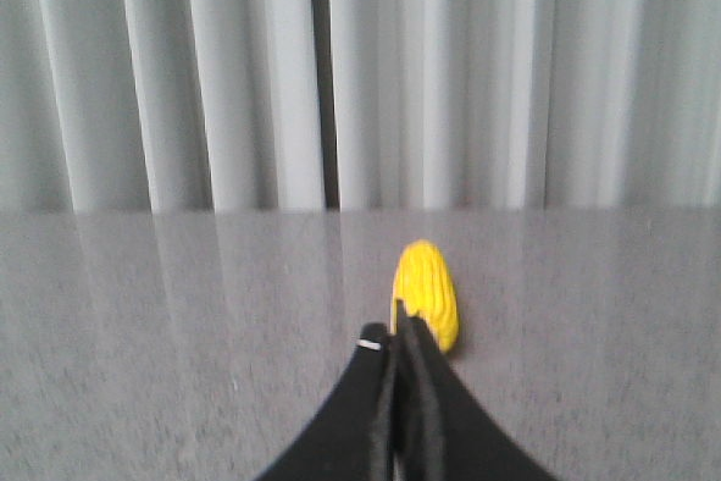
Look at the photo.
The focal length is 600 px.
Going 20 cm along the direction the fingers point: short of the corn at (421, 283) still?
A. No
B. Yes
B

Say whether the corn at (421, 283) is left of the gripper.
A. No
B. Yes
A

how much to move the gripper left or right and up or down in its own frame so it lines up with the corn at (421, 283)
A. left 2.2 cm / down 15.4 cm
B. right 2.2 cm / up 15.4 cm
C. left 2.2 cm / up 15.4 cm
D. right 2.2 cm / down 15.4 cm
D

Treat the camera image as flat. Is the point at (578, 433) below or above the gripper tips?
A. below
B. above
A

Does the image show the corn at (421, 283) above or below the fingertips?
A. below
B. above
B

